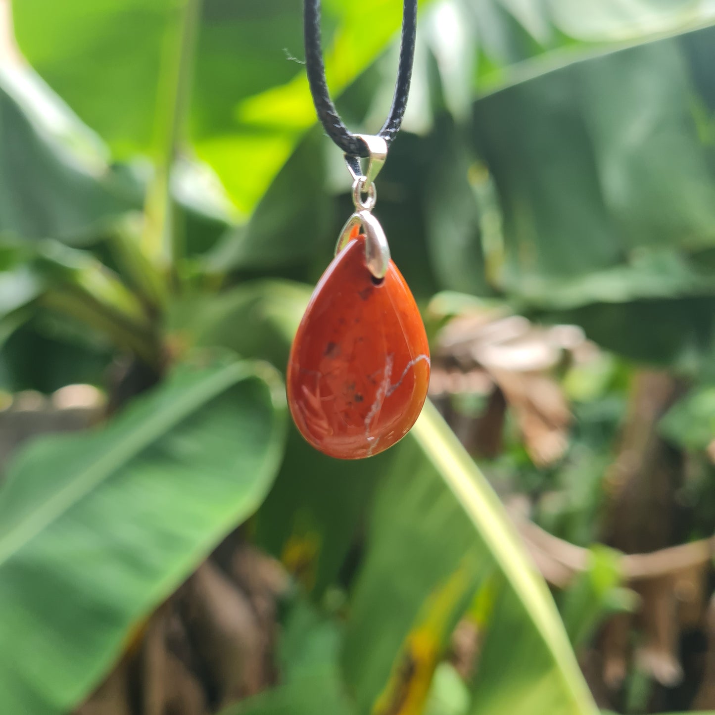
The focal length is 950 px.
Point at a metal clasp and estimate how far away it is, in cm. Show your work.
Pixel: (367, 206)
Edge pixels: (365, 134), (375, 277)
Size in the image = √((375 - 365)² + (277 - 134)²) = 143 px
Actual size ≈ 1.7 cm
Depth = focal length · actual size / size in the image = 950 · 1.7 / 143 = 11.3 cm
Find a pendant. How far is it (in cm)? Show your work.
Pixel: (360, 345)
Edge pixels: (352, 457), (372, 139)
Size in the image = √((372 - 352)² + (457 - 139)²) = 319 px
Actual size ≈ 3.8 cm
Depth = focal length · actual size / size in the image = 950 · 3.8 / 319 = 11.3 cm
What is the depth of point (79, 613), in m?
0.167
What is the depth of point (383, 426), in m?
0.115
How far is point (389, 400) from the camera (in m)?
0.114
